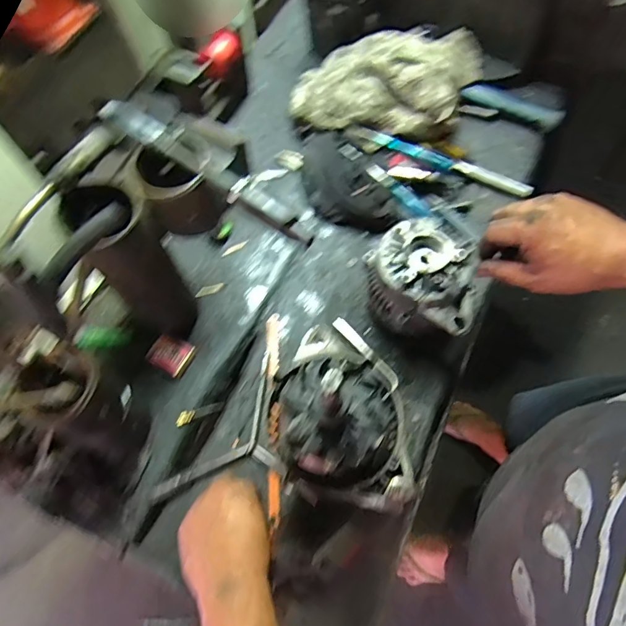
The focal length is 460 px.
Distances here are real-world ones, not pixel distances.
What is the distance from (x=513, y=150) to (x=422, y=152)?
0.19 metres

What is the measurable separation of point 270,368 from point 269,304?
0.342 feet

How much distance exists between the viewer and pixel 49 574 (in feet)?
4.52

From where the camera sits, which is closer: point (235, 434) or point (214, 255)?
point (235, 434)

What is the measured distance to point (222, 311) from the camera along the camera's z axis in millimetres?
679

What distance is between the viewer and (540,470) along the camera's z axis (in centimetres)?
36.6

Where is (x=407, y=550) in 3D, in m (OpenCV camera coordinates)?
(0.257, 0.644, 1.245)

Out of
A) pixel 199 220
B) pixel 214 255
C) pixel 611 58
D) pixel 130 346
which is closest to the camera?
pixel 199 220

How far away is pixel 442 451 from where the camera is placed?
4.584 ft

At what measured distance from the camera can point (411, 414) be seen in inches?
24.02

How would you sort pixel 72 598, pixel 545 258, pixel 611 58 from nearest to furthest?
pixel 545 258
pixel 611 58
pixel 72 598

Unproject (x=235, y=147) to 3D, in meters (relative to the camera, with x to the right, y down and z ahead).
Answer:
(-0.120, -0.257, 0.714)

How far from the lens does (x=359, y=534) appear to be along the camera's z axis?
440 millimetres

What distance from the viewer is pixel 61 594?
4.376 feet

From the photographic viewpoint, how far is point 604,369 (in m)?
1.40

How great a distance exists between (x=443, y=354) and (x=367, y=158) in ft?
1.08

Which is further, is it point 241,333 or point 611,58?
point 611,58

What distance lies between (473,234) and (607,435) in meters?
0.47

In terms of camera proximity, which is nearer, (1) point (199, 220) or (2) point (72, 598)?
(1) point (199, 220)

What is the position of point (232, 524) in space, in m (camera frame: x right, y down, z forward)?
(-0.079, 0.210, 0.456)

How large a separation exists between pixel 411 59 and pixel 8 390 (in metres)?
0.72

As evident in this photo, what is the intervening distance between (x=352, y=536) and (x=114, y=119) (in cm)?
49.8

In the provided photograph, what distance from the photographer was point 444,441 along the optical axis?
1.41 meters
